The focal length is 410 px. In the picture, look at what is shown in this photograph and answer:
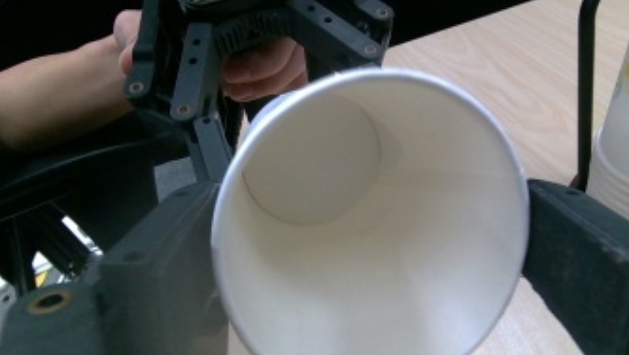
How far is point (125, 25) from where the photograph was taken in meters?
0.233

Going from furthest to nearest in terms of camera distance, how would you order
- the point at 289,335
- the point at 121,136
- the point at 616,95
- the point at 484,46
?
the point at 484,46, the point at 121,136, the point at 616,95, the point at 289,335

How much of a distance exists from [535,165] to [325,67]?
0.166 metres

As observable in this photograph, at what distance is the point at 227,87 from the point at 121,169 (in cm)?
20.9

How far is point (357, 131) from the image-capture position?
0.415 ft

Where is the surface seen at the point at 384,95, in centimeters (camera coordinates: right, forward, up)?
(1.6, 9.4, 1.9)

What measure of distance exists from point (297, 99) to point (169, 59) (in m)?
0.118

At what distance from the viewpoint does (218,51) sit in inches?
7.02

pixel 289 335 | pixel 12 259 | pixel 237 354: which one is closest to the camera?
pixel 289 335

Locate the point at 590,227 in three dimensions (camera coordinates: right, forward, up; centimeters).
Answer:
(4.9, 7.0, -0.9)

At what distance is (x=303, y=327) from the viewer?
4.09 inches

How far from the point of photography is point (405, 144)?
116mm

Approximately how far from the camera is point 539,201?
0.079 m

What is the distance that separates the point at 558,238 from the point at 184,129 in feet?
0.405

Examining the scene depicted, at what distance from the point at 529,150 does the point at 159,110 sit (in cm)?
24.1

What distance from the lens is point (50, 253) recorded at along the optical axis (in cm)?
140.6

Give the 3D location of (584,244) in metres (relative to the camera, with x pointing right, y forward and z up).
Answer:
(0.048, 0.071, -0.012)

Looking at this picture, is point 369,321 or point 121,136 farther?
point 121,136

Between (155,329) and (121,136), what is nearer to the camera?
(155,329)

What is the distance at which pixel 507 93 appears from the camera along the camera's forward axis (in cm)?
33.7

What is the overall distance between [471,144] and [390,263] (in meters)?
0.044

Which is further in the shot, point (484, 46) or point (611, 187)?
point (484, 46)

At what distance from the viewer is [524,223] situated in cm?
8.0
